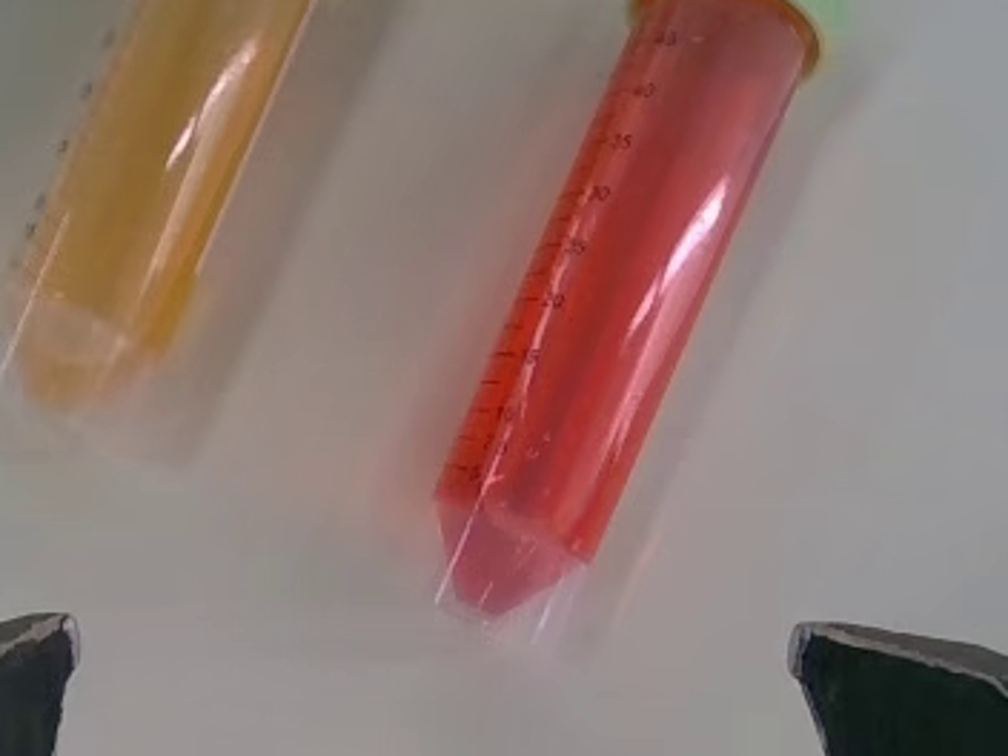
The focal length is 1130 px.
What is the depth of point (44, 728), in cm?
9.5
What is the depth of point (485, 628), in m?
0.201
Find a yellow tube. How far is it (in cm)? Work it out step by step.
Location: (181, 113)
Opposite edges: (102, 69), (253, 139)
Apparent size = √((253 - 102)² + (139 - 69)²) = 166 px
Real size ≈ 2.8 cm
Distance from the camera = focal length × real size / apparent size = 1130 × 2.8 / 166 = 19.1 cm
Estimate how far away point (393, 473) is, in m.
0.205
